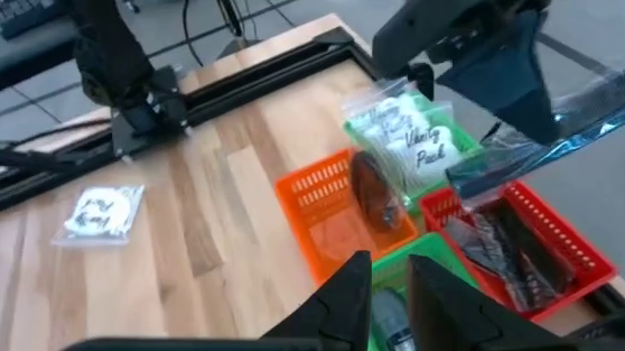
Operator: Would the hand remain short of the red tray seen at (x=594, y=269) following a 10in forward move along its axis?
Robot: no
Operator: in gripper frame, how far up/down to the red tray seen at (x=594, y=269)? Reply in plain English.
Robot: It's 4.5in down in the gripper's frame.
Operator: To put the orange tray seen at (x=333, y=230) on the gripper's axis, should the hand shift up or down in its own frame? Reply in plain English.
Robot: You'd move down.
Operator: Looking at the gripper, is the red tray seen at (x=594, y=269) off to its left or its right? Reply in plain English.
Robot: Pretty sure it's right.
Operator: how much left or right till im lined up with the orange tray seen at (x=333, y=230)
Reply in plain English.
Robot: 1.4in to the left, more or less.
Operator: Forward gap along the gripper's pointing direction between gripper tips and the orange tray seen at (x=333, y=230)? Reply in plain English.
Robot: Something like 12.2in.
